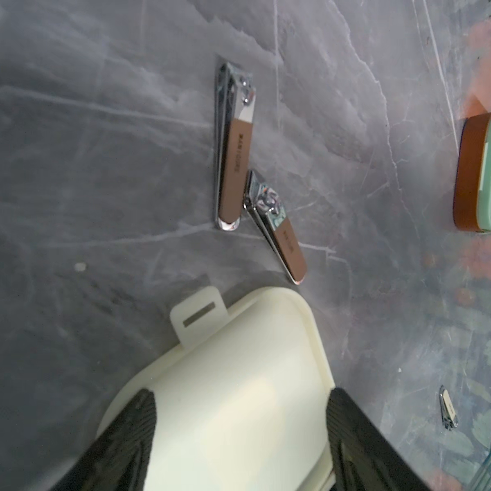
- Planning a pinch grasp on the small clipper at pixel (263, 205): how wide is it? Answer in millimeters.
- 13 millimetres, roughly.
